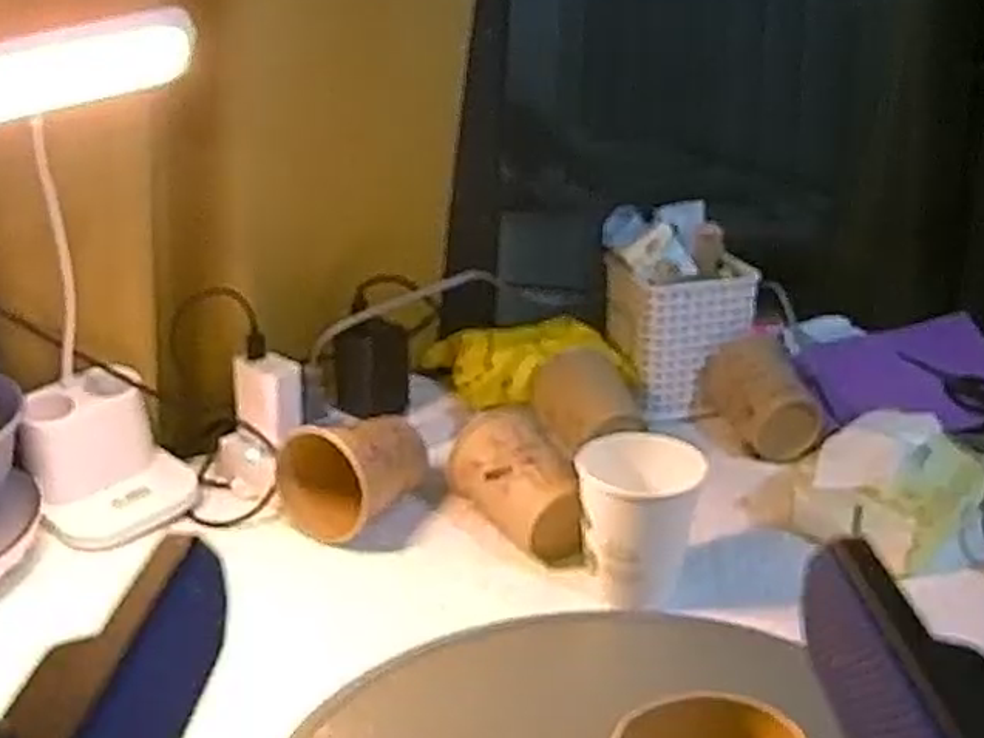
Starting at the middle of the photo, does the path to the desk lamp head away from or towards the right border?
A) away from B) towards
A

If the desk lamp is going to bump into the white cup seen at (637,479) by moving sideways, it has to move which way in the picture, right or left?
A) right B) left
A

